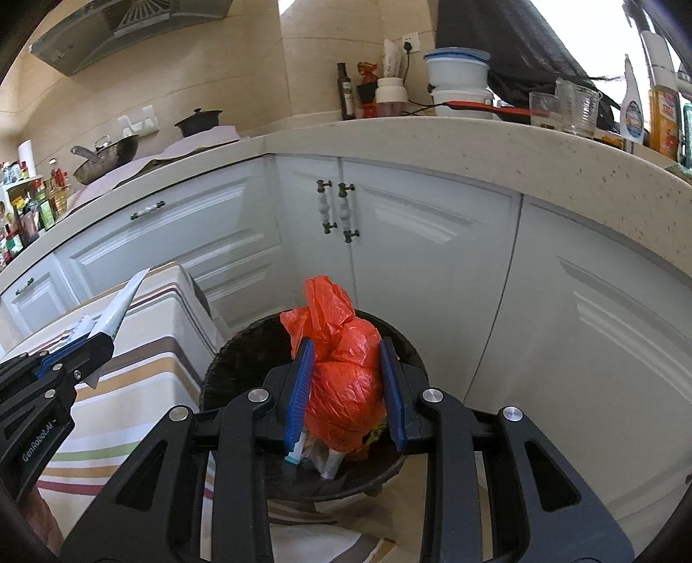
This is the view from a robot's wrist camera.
Depth of the spot at pixel (183, 214) from the viewer?
0.677m
What's the distance from my viewpoint to the crumpled orange plastic bag? Answer absent if you can't see it.
0.100m
Locate a white wrapper and estimate the distance from the camera (m). Answer absent if you can't see it.
(123, 299), 0.345m
